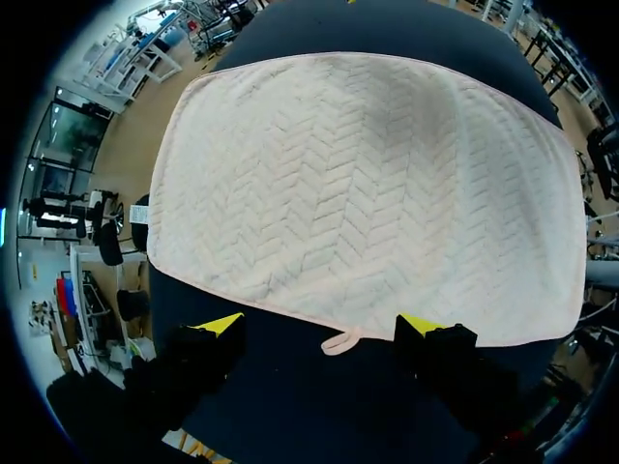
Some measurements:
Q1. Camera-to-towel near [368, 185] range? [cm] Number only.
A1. 18.4

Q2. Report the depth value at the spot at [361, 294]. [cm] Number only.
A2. 18.1

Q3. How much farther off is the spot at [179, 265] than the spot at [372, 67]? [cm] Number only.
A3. 4.7

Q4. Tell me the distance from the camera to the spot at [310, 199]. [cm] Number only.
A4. 19.5

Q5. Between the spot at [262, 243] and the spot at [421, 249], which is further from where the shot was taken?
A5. spot at [262, 243]

